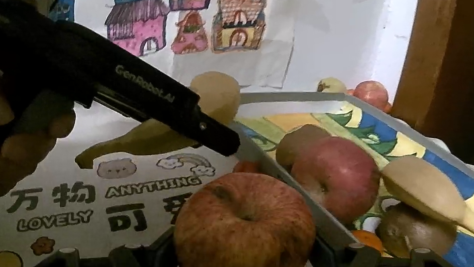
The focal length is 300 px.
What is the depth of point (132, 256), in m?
0.09
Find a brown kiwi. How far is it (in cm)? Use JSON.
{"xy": [417, 235], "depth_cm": 17.9}
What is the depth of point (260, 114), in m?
0.41
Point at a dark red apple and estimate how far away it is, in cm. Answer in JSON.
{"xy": [334, 178], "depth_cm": 20.3}
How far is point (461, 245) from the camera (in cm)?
22.2
